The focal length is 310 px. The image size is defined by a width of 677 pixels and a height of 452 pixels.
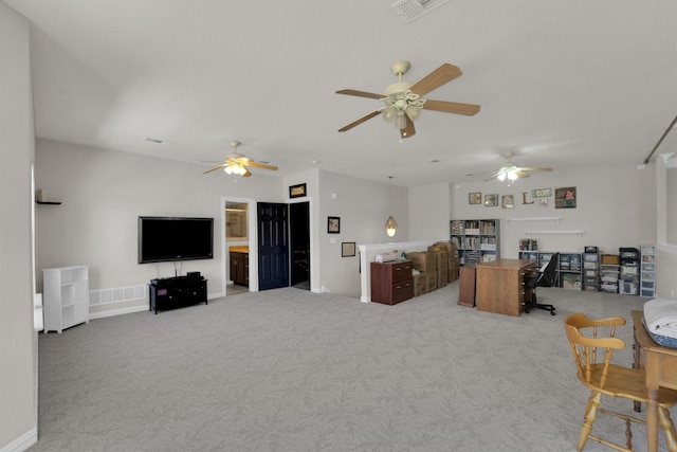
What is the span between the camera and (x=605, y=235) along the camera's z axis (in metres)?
6.79

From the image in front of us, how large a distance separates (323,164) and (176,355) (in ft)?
14.0

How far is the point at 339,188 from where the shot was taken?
23.9 feet

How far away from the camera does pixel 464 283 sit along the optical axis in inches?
214

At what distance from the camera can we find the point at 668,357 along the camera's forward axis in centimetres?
152

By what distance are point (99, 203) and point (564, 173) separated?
9.52 m

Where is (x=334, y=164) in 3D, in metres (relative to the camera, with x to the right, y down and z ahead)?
(-0.08, -1.27, 6.34)

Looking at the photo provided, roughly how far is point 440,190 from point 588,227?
11.6 feet

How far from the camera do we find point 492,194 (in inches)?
325

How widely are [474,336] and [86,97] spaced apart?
5.17 meters

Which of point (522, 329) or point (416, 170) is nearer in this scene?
point (522, 329)

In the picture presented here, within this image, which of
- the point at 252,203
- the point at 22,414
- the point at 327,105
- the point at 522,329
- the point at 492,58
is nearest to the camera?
the point at 22,414

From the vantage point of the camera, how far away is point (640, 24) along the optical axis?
2045 mm

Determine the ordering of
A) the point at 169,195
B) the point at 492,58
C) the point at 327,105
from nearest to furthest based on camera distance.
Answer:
1. the point at 492,58
2. the point at 327,105
3. the point at 169,195

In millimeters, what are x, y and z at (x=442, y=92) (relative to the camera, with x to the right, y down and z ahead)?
(1030, -1317, 3035)

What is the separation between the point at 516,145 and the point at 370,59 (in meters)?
3.61

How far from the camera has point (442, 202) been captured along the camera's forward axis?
8.96 metres

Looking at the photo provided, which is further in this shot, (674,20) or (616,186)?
(616,186)

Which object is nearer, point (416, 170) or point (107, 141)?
point (107, 141)

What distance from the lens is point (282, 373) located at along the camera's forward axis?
2951mm

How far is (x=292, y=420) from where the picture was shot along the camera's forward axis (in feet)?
7.25

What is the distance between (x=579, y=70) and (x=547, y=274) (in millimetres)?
3505

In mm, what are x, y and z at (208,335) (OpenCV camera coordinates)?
(-1709, 1437, 4051)
